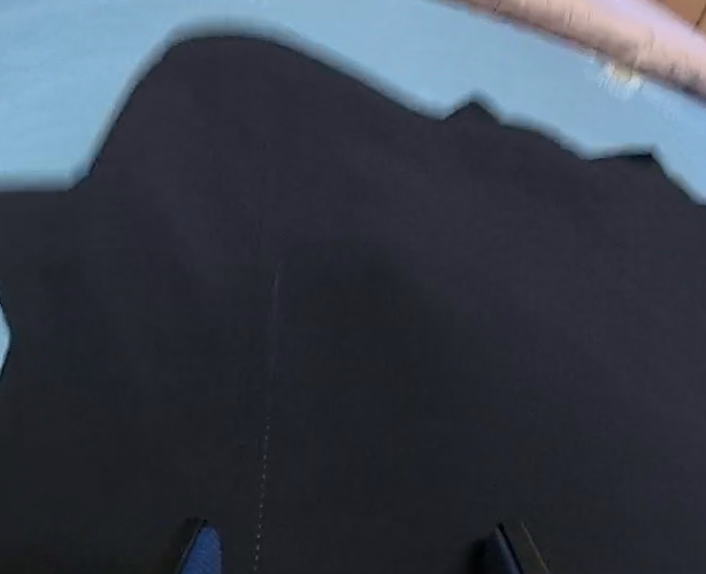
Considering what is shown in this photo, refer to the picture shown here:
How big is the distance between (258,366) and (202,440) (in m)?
0.03

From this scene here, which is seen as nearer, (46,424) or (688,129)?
(46,424)

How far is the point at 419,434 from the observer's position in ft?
0.48

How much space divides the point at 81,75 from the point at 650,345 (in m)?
0.30

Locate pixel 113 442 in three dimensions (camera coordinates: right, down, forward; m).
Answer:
(-0.058, 0.036, 0.131)

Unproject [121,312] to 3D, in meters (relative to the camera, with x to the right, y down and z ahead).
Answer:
(-0.065, 0.006, 0.158)

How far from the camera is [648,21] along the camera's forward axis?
2.456ft

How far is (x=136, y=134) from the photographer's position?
20.8 centimetres

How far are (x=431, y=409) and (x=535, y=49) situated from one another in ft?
1.82

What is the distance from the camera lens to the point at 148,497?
0.12 m

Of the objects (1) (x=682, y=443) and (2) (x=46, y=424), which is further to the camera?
(1) (x=682, y=443)

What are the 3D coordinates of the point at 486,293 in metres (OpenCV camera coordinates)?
(0.043, 0.002, 0.189)

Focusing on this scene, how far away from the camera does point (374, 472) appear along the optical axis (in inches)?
5.31

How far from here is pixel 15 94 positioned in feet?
0.83

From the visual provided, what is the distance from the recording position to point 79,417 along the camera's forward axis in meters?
0.13

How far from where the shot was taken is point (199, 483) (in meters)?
0.13

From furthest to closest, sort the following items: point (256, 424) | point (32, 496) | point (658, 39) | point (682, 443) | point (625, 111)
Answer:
point (658, 39) → point (625, 111) → point (682, 443) → point (256, 424) → point (32, 496)

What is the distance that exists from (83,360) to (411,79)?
30.9 cm

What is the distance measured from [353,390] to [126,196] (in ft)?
0.33

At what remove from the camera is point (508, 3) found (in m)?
0.66

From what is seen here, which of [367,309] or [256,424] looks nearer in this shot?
[256,424]

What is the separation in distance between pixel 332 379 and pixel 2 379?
0.293ft

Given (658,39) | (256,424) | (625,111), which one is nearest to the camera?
(256,424)
